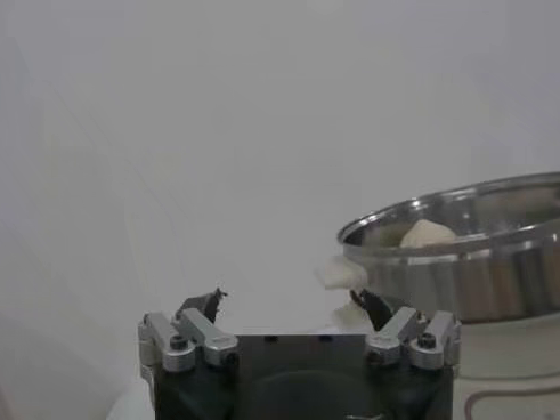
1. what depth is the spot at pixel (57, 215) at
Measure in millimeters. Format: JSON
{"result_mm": 631}
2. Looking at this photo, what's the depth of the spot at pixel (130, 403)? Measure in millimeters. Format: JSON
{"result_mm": 632}
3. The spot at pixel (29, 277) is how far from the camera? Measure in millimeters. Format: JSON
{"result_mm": 633}
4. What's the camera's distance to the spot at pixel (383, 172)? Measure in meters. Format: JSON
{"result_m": 0.717}
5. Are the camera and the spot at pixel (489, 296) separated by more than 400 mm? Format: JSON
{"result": false}
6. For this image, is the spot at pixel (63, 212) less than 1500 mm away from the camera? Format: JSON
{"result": true}
